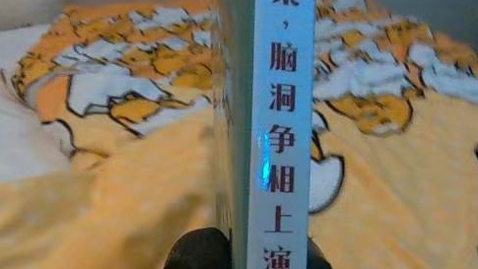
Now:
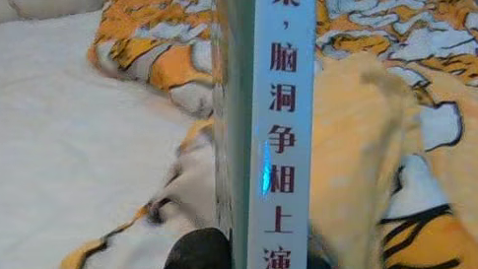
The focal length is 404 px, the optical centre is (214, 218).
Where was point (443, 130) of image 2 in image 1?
[313, 192]
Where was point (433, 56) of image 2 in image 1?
[350, 95]
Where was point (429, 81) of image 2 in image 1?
[328, 128]
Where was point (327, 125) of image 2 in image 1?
[129, 196]
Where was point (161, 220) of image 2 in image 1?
out of view
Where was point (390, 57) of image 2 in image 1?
hidden
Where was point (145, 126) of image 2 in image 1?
[11, 165]
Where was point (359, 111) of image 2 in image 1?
[170, 180]
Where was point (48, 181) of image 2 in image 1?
out of view
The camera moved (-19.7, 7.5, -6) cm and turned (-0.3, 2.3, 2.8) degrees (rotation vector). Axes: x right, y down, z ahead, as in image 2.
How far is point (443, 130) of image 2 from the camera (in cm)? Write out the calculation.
Match in image 1: (313, 192)
Lens distortion: small
Corrected for the turn = (313, 192) rotated by (0.3, -2.3, -2.8) degrees = (295, 186)
Disparity in x = 295 - 443 = -148 px
Pixels from centre = 295 - 214 = 81 px
Depth = (focal length * move right - pixels from centre * move ahead) / disparity = (404 * (-19.7) - 81 * (-6)) / (-148) = (-7958.8 - (-486)) / (-148) = -7472.8 / (-148) = 50.5 cm
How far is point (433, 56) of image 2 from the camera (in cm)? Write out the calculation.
Match in image 1: (350, 95)
Lens distortion: small
Corrected for the turn = (350, 95) rotated by (0.3, -2.3, -2.8) degrees = (326, 88)
Disparity in x = 326 - 433 = -107 px
Pixels from centre = 326 - 214 = 112 px
Depth = (focal length * move right - pixels from centre * move ahead) / disparity = (404 * (-19.7) - 112 * (-6)) / (-107) = (-7958.8 - (-672)) / (-107) = -7286.8 / (-107) = 68.1 cm
